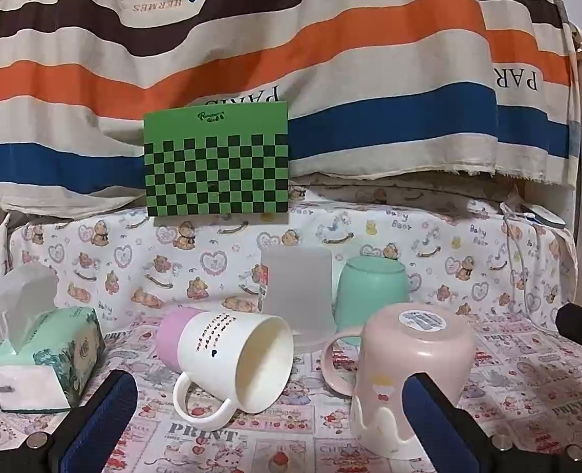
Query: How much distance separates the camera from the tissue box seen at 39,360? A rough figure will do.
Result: It's about 18 cm away.
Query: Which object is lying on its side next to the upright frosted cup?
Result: A white and pink mug with a handle is lying on its side next to the frosted cup.
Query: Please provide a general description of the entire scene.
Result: Several cups and mugs in pink, white, mint and frosted tones are arranged on a surface covered with a patterned cloth, with a box of tissues at the left. Behind them are a cloth printed with bears and hearts, a striped fabric, and a green and black checkered item. Parts of a gripper are visible at the lower left and lower right.
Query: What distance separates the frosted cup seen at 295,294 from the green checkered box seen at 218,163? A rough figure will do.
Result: It's about 17 cm.
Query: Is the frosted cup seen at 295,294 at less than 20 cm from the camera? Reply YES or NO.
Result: NO
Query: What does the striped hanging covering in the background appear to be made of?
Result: Woven fabric
